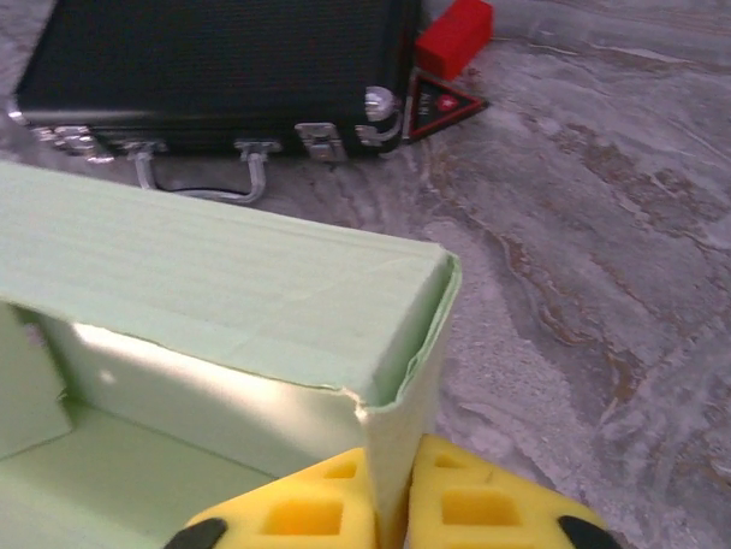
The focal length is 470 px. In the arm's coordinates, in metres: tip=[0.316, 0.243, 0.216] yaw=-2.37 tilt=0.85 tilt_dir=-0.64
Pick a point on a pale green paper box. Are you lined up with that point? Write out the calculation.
Pale green paper box: pixel (198, 349)
Going straight down, the gripper lands at: (391, 467)
Error right in the picture ≈ -0.021 m
Error up in the picture ≈ 0.015 m
Picture right, in the arm's axes = (cos(yaw), sin(yaw)) = (cos(-2.37), sin(-2.37)) = (-0.717, -0.697)
Picture up, in the arm's axes = (-sin(yaw), cos(yaw)) = (0.697, -0.717)
Move = error right × picture right + error up × picture up = -0.021 × (-0.717, -0.697) + 0.015 × (0.697, -0.717) = (0.026, 0.004) m
Goal = tip + move = (0.316, 0.243) + (0.026, 0.004) = (0.342, 0.247) m
Distance to move = √(0.026² + 0.004²) = 0.026 m
Lined up (within 0.02 m)? 0.026 ≥ 0.02, so no
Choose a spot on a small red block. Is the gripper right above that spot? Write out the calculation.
Small red block: pixel (461, 33)
Going straight down, the gripper lands at: (391, 467)
Error right in the picture ≈ 0.030 m
Error up in the picture ≈ 0.305 m
Picture right, in the arm's axes = (cos(yaw), sin(yaw)) = (cos(-2.37), sin(-2.37)) = (-0.717, -0.697)
Picture up, in the arm's axes = (-sin(yaw), cos(yaw)) = (0.697, -0.717)
Move = error right × picture right + error up × picture up = 0.030 × (-0.717, -0.697) + 0.305 × (0.697, -0.717) = (0.191, -0.240) m
Goal = tip + move = (0.316, 0.243) + (0.191, -0.240) = (0.507, 0.003) m
Distance to move = √(0.191² + (-0.240)²) = 0.307 m
Lined up (within 0.02 m)? 0.307 ≥ 0.02, so no
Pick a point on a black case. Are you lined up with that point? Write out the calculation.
Black case: pixel (174, 77)
Going straight down, the gripper lands at: (391, 467)
Error right in the picture ≈ -0.172 m
Error up in the picture ≈ 0.264 m
Picture right, in the arm's axes = (cos(yaw), sin(yaw)) = (cos(-2.37), sin(-2.37)) = (-0.717, -0.697)
Picture up, in the arm's axes = (-sin(yaw), cos(yaw)) = (0.697, -0.717)
Move = error right × picture right + error up × picture up = -0.172 × (-0.717, -0.697) + 0.264 × (0.697, -0.717) = (0.307, -0.069) m
Goal = tip + move = (0.316, 0.243) + (0.307, -0.069) = (0.623, 0.174) m
Distance to move = √(0.307² + (-0.069)²) = 0.315 m
Lined up (within 0.02 m)? 0.315 ≥ 0.02, so no
